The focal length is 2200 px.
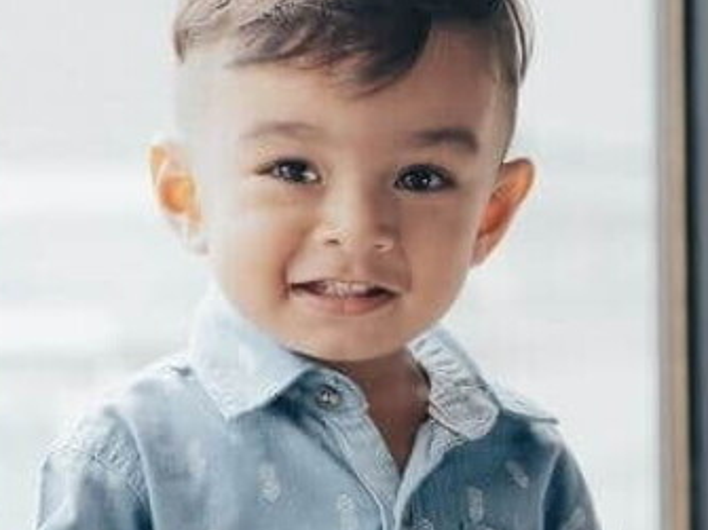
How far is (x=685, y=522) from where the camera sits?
97.3 inches

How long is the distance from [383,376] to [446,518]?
103 mm

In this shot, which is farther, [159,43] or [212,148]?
[159,43]

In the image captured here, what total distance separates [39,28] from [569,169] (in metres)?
0.83

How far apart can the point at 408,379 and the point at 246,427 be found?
133mm

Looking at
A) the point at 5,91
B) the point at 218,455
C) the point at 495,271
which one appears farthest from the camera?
the point at 495,271

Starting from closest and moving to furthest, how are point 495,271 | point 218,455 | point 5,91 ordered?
point 218,455, point 5,91, point 495,271

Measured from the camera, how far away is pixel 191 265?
1.84 meters

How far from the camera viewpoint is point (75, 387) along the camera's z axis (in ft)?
5.62

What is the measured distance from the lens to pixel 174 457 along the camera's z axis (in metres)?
1.33

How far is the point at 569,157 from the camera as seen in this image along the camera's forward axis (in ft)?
7.73

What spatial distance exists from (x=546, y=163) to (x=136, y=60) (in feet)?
2.25

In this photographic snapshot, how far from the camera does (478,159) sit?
1401 millimetres

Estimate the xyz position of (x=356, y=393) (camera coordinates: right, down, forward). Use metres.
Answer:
(0.00, 0.08, 1.38)

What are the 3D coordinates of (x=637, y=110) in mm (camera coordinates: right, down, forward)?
(314, -171, 2438)

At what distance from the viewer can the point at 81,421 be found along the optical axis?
1349 mm

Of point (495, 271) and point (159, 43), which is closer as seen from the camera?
point (159, 43)

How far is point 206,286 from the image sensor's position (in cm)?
186

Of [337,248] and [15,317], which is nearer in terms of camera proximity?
[337,248]

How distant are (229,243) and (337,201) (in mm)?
74

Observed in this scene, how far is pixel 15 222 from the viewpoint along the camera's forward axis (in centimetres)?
165

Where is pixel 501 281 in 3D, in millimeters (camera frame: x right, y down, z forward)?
(155, 18, 2301)

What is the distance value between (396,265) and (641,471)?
116 centimetres
